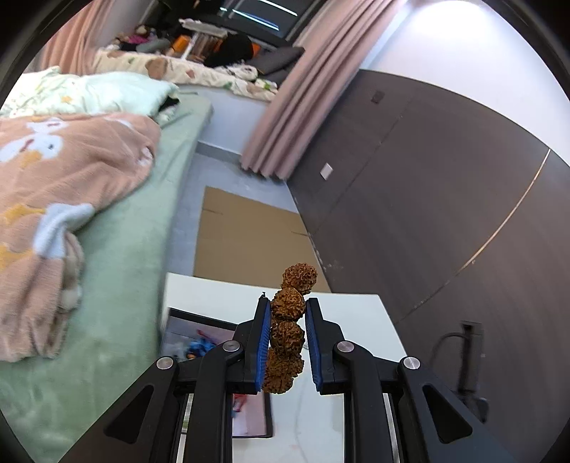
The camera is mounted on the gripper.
Guess how far the black jewelry box seen at <200, 327> is from the lens. Answer: 201 mm
Depth to the spot at pixel <309, 323>, please. Answer: 99 mm
Looking at this photo, is the spot at pixel <277, 367> farther from the camera than the spot at pixel <227, 290>? Answer: no
